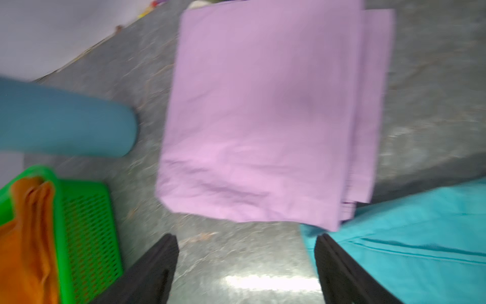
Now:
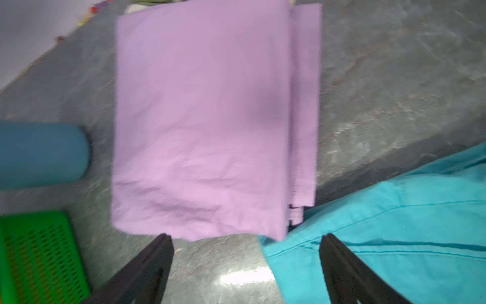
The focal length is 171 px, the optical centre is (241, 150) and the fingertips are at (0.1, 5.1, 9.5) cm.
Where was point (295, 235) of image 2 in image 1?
[344, 230]
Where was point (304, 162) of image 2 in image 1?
[361, 159]
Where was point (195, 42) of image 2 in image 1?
[259, 37]
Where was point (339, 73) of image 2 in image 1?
[399, 79]
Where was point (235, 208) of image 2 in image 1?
[285, 196]
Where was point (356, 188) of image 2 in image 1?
[407, 192]
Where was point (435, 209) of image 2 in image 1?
out of view
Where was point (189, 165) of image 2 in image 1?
[241, 150]
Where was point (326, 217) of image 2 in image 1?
[378, 216]
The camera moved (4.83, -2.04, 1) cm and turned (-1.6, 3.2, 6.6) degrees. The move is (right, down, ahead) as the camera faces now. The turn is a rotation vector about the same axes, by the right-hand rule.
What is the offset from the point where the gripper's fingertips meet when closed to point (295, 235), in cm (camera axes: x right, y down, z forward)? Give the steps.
In image 1: (344, 230)
Lens distortion: small
With the camera's turn undone = (344, 230) rotated by (1.6, -3.2, -6.6) degrees = (338, 211)
Disparity in x = 338 - 295 = 43 px
Pixels from centre = 338 - 241 = 97 px
Depth = (focal length * move right - pixels from centre * move ahead) / disparity = (171 * 4.83 - 97 * 1) / 43 = (825.93 - 97) / 43 = 728.93 / 43 = 17.0 cm
Right of the camera ~ 5.4 cm
Down from the camera ~ 8.0 cm
From the fingertips = (right, down, depth) - fingertips = (5.4, 8.0, 17.0) - (0.1, 5.1, 9.5) = (5.3, 2.9, 7.5) cm
Would the fingertips close on that exact spot? no
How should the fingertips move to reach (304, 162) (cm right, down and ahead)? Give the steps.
In image 1: (361, 159)
Lens distortion: small
With the camera's turn undone = (361, 159) rotated by (1.6, -3.2, -6.6) degrees = (347, 141)
Disparity in x = 347 - 304 = 43 px
Pixels from centre = 347 - 241 = 106 px
Depth = (focal length * move right - pixels from centre * move ahead) / disparity = (171 * 4.83 - 106 * 1) / 43 = (825.93 - 106) / 43 = 719.93 / 43 = 16.7 cm
Right of the camera = (x - centre x) * depth / focal length = (304 - 241) * 16.7 / 171 = 6.2 cm
Down from the camera = (y - centre y) * depth / focal length = (162 - 150) * 16.7 / 171 = 1.2 cm
From the fingertips = (right, down, depth) - fingertips = (6.2, 1.2, 16.7) - (0.1, 5.1, 9.5) = (6.1, -3.9, 7.2) cm
Would the fingertips close on that exact spot? no
